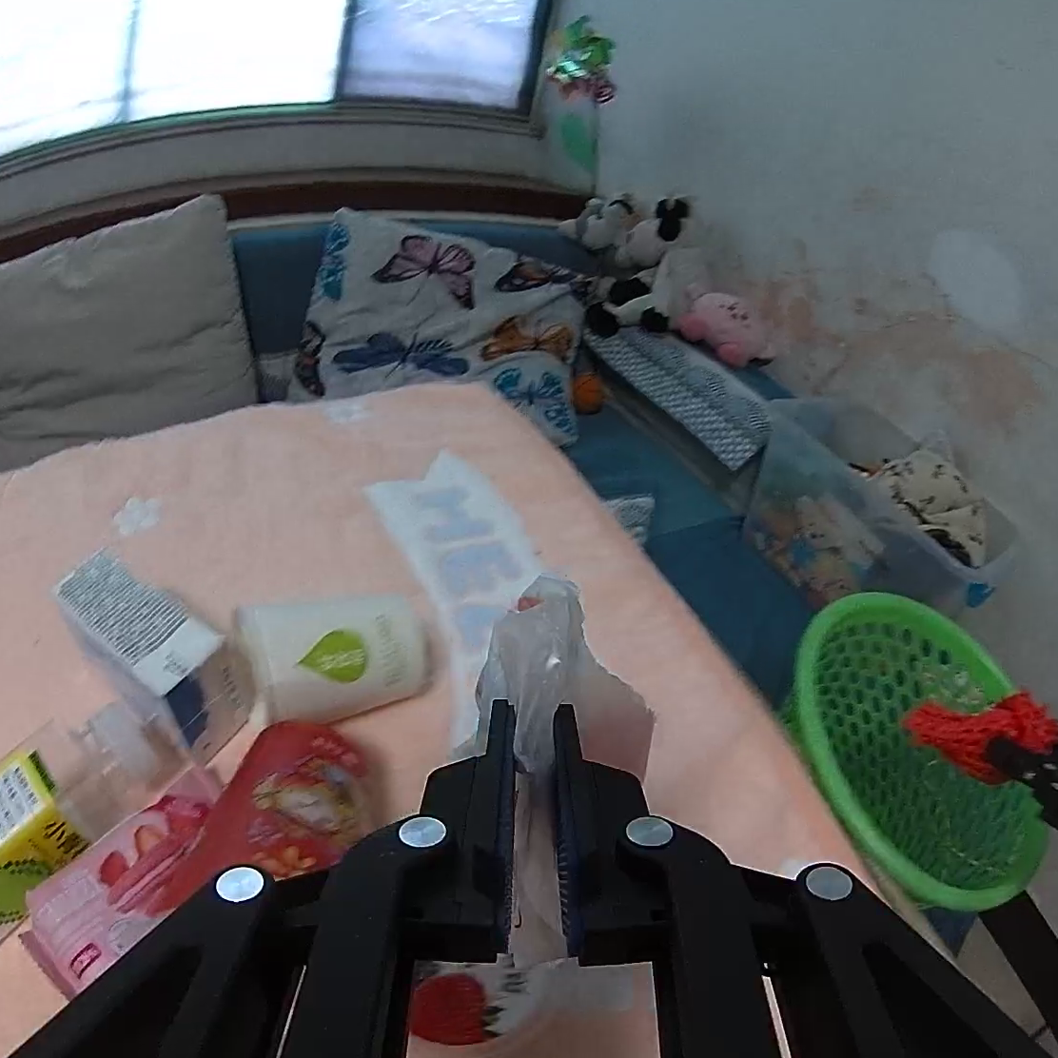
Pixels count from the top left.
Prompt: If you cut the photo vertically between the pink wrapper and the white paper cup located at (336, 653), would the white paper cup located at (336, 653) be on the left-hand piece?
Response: no

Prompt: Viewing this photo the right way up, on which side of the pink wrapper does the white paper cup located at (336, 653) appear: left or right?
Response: right

